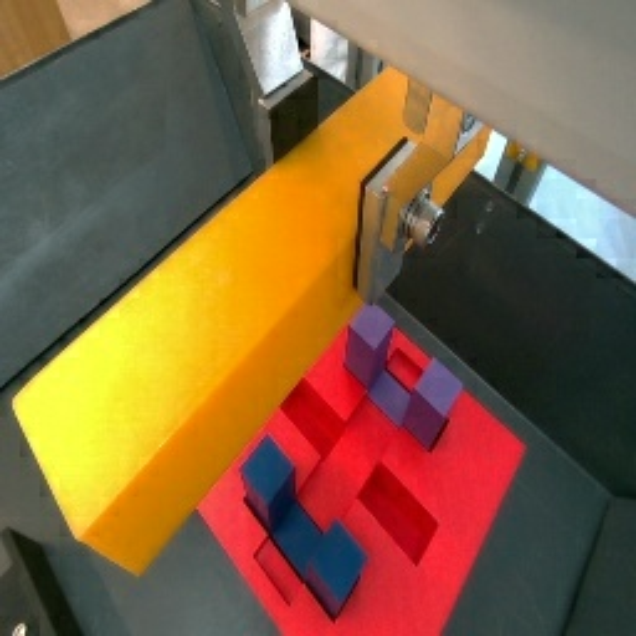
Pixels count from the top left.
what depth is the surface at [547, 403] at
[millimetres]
Depth: 396 millimetres.
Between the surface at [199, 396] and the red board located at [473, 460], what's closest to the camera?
Going with the surface at [199, 396].
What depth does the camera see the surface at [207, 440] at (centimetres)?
It's roughly 10 centimetres from the lens.
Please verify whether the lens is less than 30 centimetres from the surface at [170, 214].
No.
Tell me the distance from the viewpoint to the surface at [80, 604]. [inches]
Roughly 14 inches.
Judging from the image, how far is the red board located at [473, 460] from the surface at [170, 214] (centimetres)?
About 43 centimetres apart.
